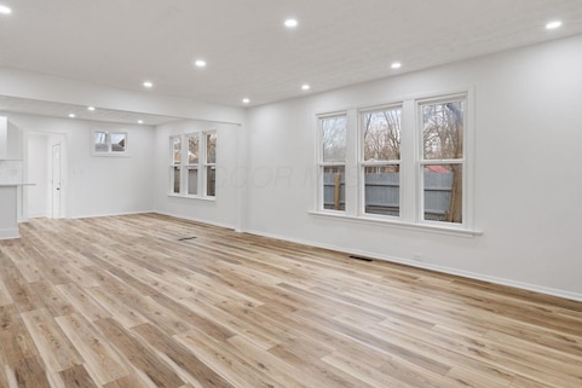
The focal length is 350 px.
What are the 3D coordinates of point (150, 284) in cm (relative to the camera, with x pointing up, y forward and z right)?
(-99, 388, -155)

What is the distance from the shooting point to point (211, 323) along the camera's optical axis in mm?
2944

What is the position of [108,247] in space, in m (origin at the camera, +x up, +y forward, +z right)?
(-0.85, 5.63, -2.95)

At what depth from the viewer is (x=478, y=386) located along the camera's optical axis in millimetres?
2153

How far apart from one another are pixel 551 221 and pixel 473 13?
2248 millimetres

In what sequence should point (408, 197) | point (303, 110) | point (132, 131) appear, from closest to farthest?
1. point (408, 197)
2. point (303, 110)
3. point (132, 131)

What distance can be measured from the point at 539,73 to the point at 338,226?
325 cm

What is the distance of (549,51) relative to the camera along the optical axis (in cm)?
358

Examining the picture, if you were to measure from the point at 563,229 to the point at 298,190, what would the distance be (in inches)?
147

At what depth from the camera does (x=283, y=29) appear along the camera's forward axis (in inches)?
129

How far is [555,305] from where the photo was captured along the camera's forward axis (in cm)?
342

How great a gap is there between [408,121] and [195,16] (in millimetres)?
3034

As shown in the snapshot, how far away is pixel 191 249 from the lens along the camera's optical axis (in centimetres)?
562

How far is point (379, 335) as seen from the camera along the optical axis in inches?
109

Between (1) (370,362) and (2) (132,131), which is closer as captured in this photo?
(1) (370,362)

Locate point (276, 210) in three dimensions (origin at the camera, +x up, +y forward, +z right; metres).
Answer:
(-0.31, 6.64, -0.28)

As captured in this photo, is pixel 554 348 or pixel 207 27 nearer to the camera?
pixel 554 348

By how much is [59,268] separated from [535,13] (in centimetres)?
580

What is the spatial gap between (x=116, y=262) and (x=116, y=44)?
2810 millimetres

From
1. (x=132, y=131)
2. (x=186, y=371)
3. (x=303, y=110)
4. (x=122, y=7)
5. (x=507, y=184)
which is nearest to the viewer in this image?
(x=186, y=371)

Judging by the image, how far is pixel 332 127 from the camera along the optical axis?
584 centimetres

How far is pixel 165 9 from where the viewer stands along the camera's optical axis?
2.85 m

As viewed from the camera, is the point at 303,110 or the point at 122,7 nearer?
the point at 122,7
